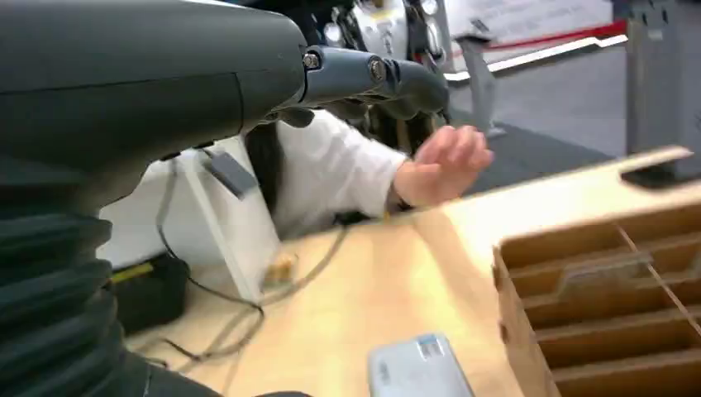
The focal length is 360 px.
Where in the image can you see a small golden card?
(280, 268)

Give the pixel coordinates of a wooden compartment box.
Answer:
(603, 289)

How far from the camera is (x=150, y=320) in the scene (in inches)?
21.15

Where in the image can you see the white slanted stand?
(224, 215)
